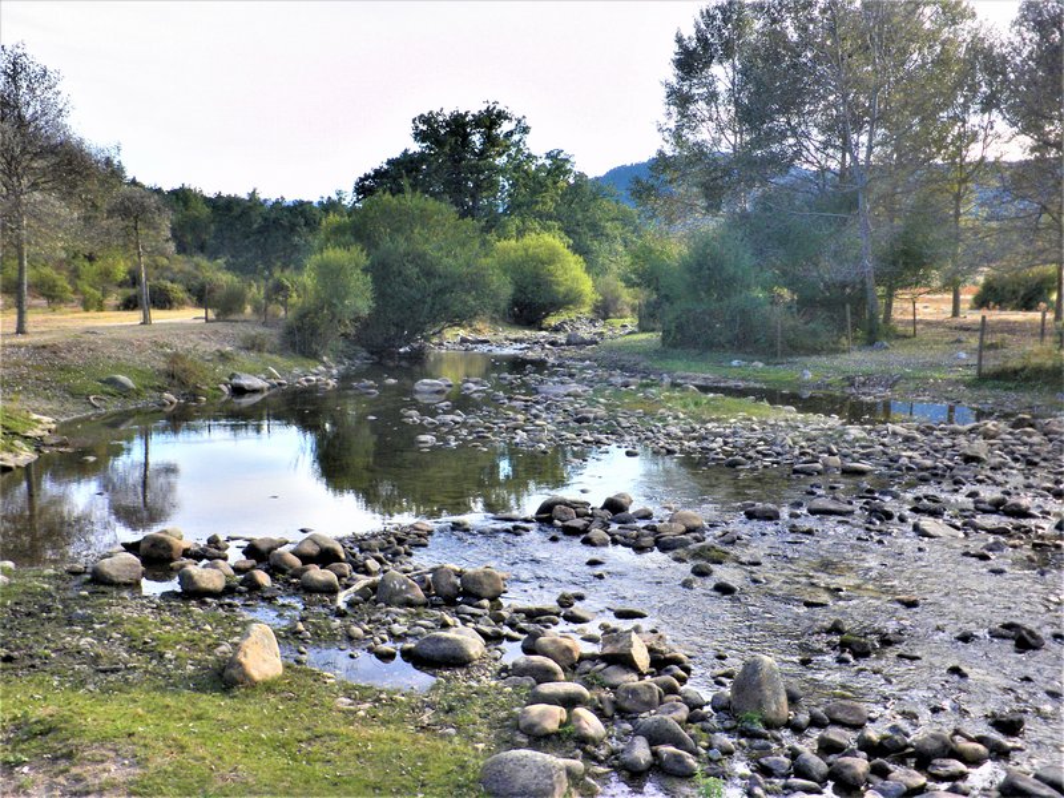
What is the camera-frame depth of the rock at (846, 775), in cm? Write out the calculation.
Opposite edges: (828, 773), (869, 773)
Physical size parallel to the image plane ≈ 26.0 cm
Size in the image = 869 - 828 = 41 px
Focal length ≈ 930 px
Distance = focal length · physical size / size in the image = 930 · 26.0 / 41 = 589.8 cm
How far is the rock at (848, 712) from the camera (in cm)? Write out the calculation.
Opposite edges: (823, 708), (868, 719)
Physical size parallel to the image plane ≈ 33.7 cm
Size in the image = √((868 - 823)² + (719 - 708)²) = 46 px
Distance = focal length · physical size / size in the image = 930 · 33.7 / 46 = 681.3 cm
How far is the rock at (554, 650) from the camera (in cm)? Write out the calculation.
Opposite edges: (537, 639), (578, 661)
Physical size parallel to the image plane ≈ 39.2 cm
Size in the image = √((578 - 537)² + (661 - 639)²) = 47 px
Distance = focal length · physical size / size in the image = 930 · 39.2 / 47 = 775.7 cm
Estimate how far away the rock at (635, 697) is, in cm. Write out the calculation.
Opposite edges: (614, 696), (663, 696)
Physical size parallel to the image plane ≈ 36.2 cm
Size in the image = 663 - 614 = 49 px
Distance = focal length · physical size / size in the image = 930 · 36.2 / 49 = 687.1 cm
